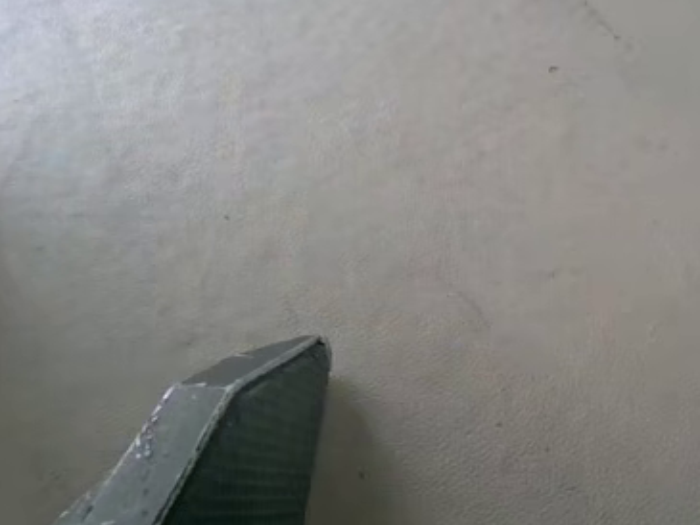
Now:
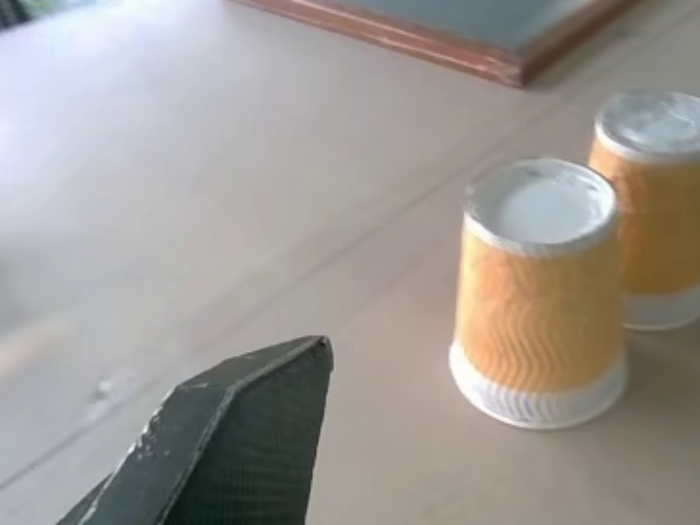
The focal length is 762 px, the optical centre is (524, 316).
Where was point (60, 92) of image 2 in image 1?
out of view
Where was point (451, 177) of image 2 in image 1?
out of view
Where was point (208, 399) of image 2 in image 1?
on the gripper
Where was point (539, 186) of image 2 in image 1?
out of view
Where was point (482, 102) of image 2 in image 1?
out of view
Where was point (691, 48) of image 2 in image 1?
out of view
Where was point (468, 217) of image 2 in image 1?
out of view
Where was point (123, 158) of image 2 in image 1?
out of view
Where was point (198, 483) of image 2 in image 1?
on the gripper
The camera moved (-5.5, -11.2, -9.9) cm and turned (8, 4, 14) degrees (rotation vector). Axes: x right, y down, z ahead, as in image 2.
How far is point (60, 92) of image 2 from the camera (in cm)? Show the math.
In image 1: out of view, so can't triangulate
Depth by eye ~ 51.8 cm
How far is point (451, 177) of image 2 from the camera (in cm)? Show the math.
In image 1: out of view, so can't triangulate
Depth by eye ~ 43.1 cm
